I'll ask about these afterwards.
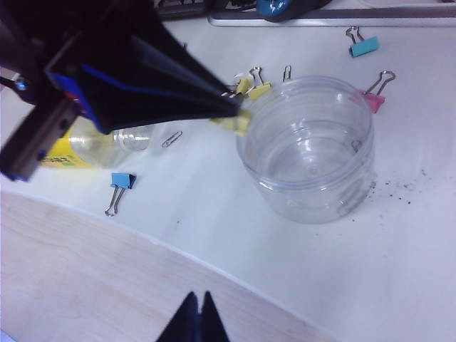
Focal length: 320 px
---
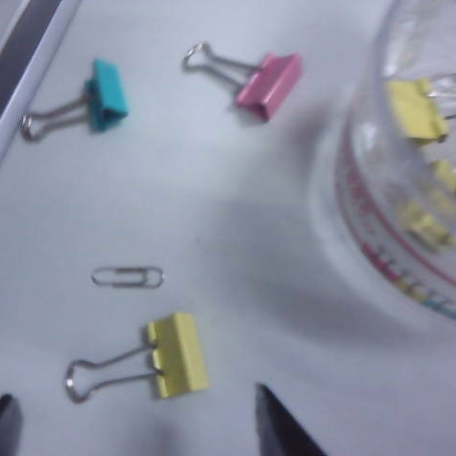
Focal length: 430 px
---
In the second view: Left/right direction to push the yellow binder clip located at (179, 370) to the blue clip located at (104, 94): left.
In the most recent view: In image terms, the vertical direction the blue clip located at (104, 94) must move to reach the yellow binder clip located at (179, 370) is down.
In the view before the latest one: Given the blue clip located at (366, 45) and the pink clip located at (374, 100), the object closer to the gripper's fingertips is the pink clip.
